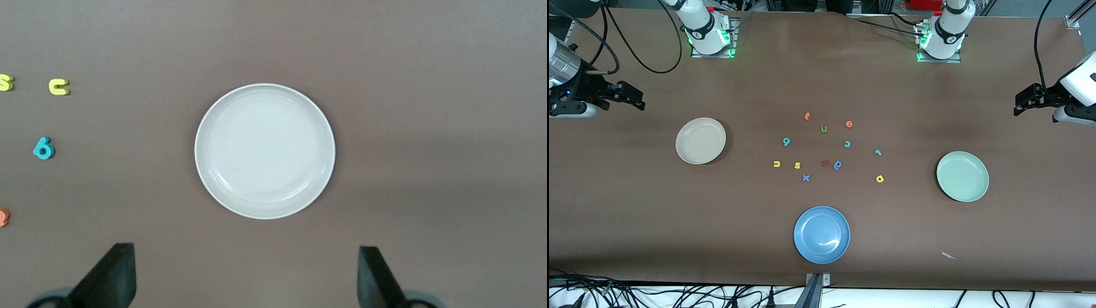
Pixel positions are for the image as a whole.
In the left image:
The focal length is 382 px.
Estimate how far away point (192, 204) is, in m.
0.58
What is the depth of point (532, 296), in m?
0.58
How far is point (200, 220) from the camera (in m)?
0.58
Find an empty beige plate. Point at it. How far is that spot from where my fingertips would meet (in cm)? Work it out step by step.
Where the fingertips would meet: pixel (250, 254), depth ≈ 16.4 cm
Empty beige plate: pixel (265, 150), depth ≈ 55.7 cm
Forward = object depth - fingertip depth = 55.7 - 16.4 = 39.3 cm
Right of the fingertips ≈ -0.4 cm
Down from the fingertips ≈ -0.8 cm
Total distance = sqrt(forward^2 + right^2 + down^2) = sqrt(39.3^2 + (-0.4)^2 + (-0.8)^2) = 39.3 cm
